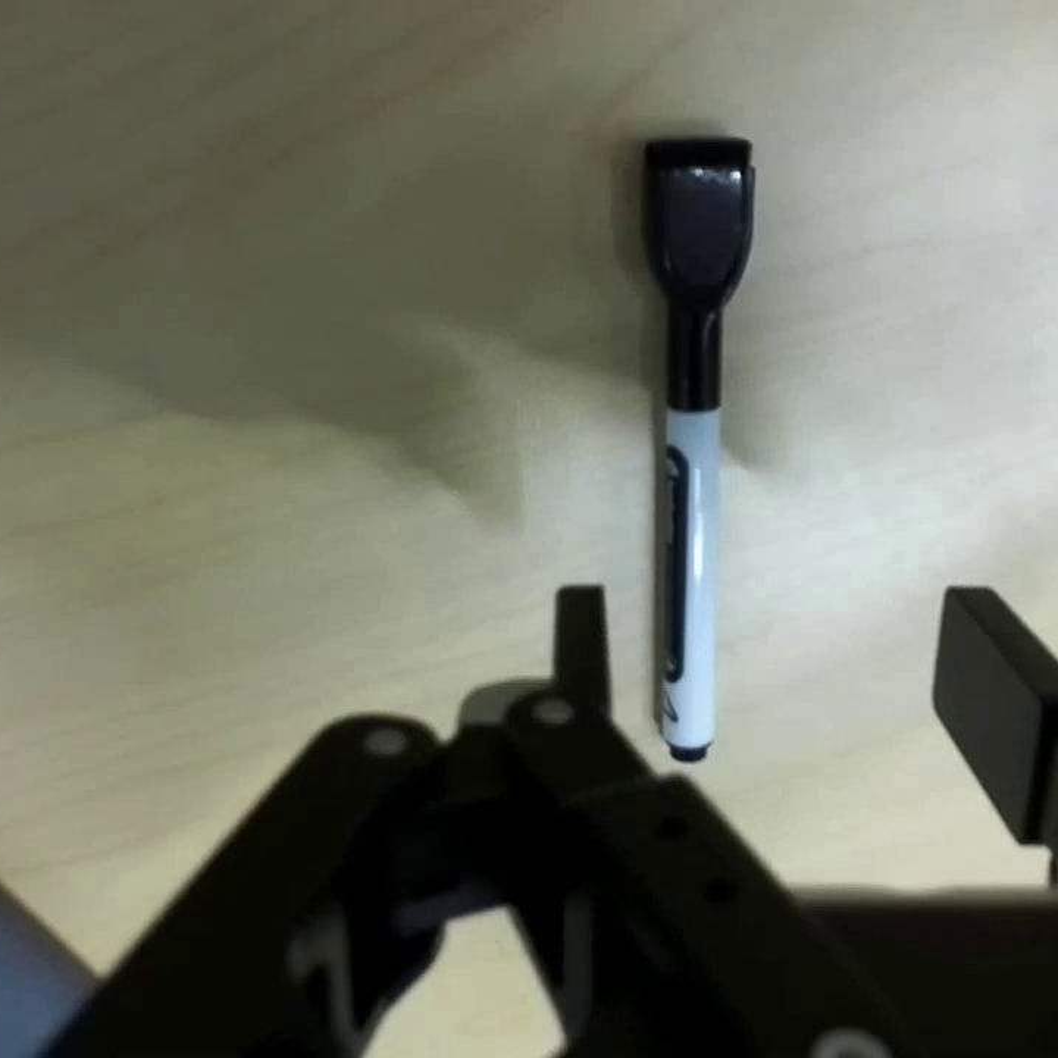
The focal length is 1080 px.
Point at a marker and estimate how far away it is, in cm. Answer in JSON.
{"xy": [700, 174], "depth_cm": 18.2}
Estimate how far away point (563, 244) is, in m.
0.193
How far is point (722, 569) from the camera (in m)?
0.220
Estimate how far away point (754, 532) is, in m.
0.218
